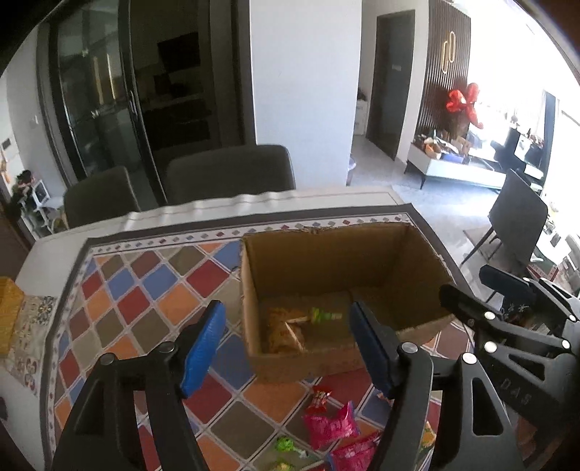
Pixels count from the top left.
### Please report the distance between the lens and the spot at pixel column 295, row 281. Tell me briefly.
I'd estimate 333 millimeters.

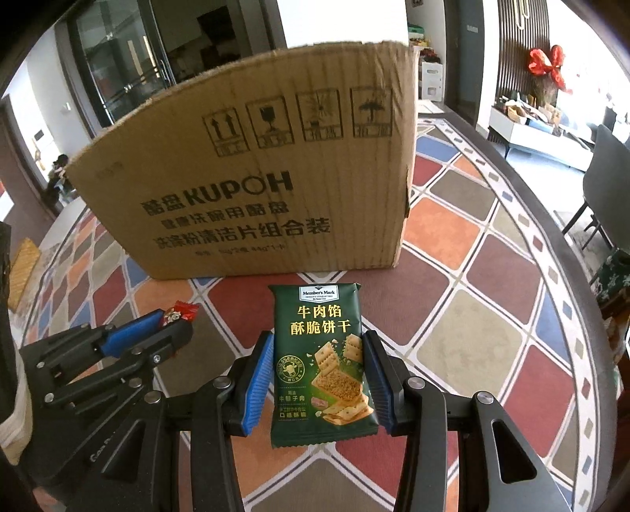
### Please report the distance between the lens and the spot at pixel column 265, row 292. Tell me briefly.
I'd estimate 185 millimeters.

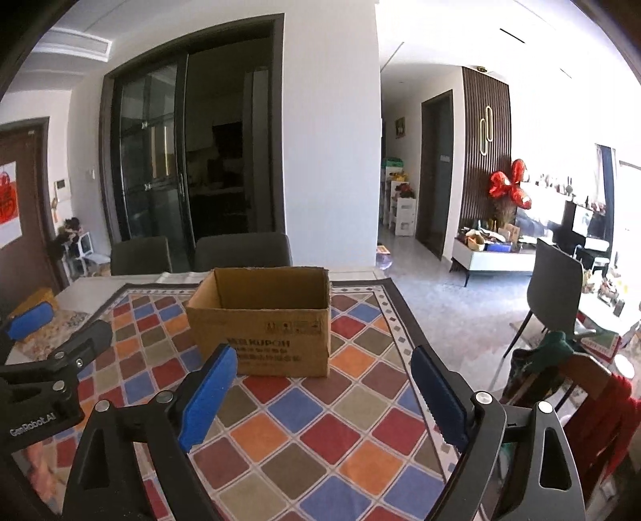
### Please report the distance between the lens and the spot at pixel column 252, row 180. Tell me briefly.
I'd estimate 1616 millimeters.

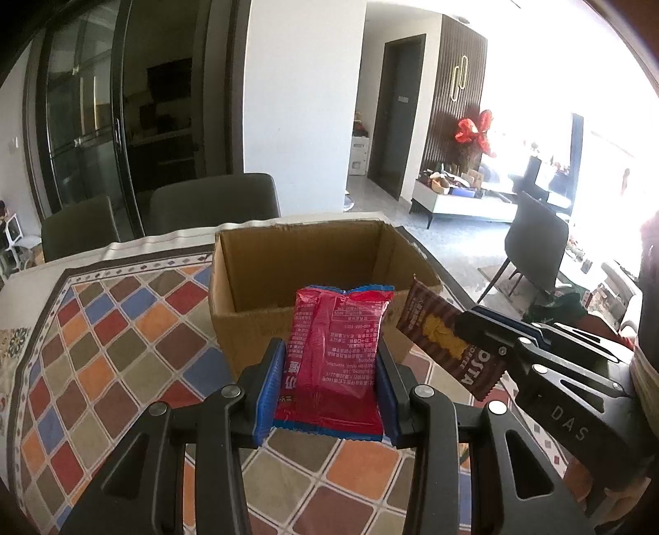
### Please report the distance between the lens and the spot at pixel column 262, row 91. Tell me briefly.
I'd estimate 966 millimeters.

